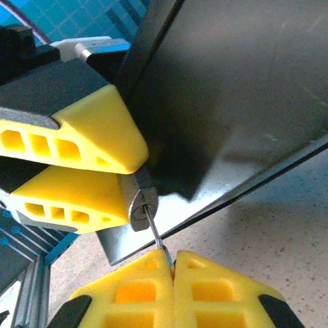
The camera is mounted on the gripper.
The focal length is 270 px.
- What is the Euclidean distance between the spot at (55, 146) and the padlock at (139, 199)?
- 1.6 inches
- Which is the far one, the padlock at (139, 199) or the spot at (245, 206)?
- The spot at (245, 206)
- Is it the case that the spot at (122, 274) lies farther from the camera than the spot at (221, 243)?
- Nope
- What's the z-distance of the spot at (214, 279) from the camera?
- 2.8 inches
